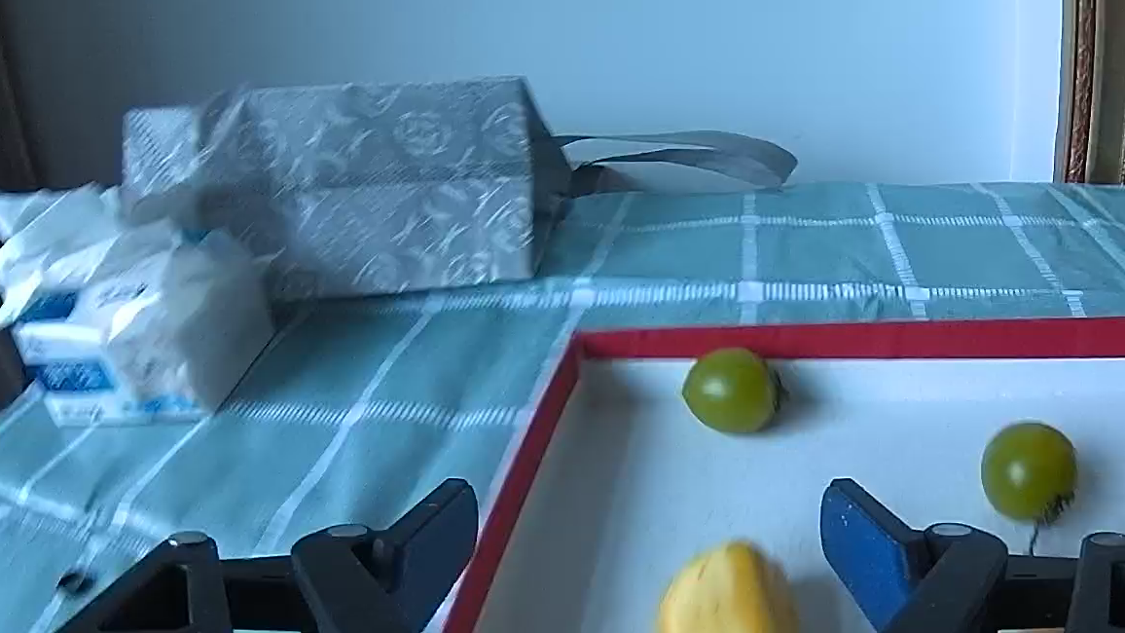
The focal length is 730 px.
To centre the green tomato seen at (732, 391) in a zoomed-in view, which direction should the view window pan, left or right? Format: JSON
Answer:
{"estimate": "right"}
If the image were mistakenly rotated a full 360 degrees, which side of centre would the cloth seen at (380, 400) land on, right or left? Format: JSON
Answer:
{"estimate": "left"}
